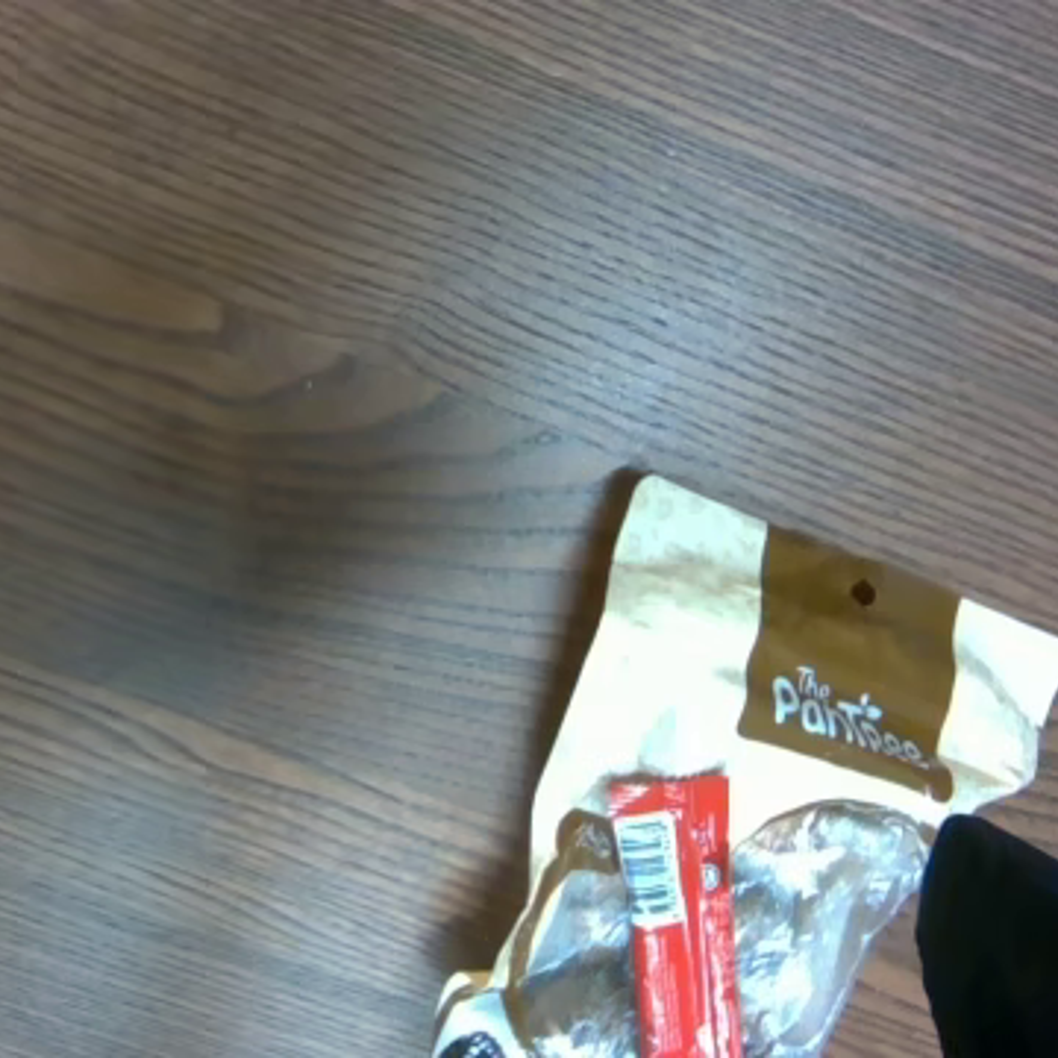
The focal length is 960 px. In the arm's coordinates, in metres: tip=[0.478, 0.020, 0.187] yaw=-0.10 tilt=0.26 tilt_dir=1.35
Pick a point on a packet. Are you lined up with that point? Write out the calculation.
Packet: pixel (794, 674)
Going straight down, the gripper lands at: (375, 517)
Gap right in the image ≈ 0.115 m
Gap up in the image ≈ -0.038 m
Image right, in the arm's axes = (cos(yaw), sin(yaw)) = (cos(-0.10), sin(-0.10)) = (0.995, -0.100)
Image up, in the arm's axes = (-sin(yaw), cos(yaw)) = (0.100, 0.995)
Move = gap right · image right + gap up · image up = 0.115 · (0.995, -0.100) + (-0.038) · (0.100, 0.995) = (0.111, -0.049) m
Goal = tip + move = (0.478, 0.020) + (0.111, -0.049) = (0.589, -0.029) m
Length of the move = √(0.111² + (-0.049)²) = 0.121 m
Lined up (within 0.02 m)? 0.121 ≥ 0.02, so no
